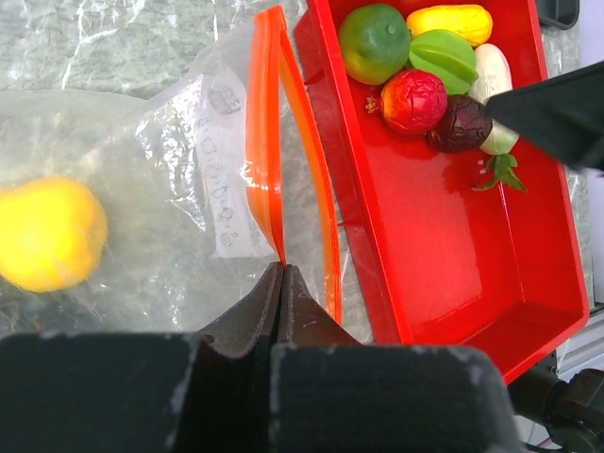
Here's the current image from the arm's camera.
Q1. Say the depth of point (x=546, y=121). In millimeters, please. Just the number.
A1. 223

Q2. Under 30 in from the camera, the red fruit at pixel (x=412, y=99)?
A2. yes

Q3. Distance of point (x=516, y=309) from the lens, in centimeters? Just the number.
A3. 51.1

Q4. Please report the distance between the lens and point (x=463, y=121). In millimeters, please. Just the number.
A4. 388

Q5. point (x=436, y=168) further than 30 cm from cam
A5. yes

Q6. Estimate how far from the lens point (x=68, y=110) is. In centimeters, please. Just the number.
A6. 28.7

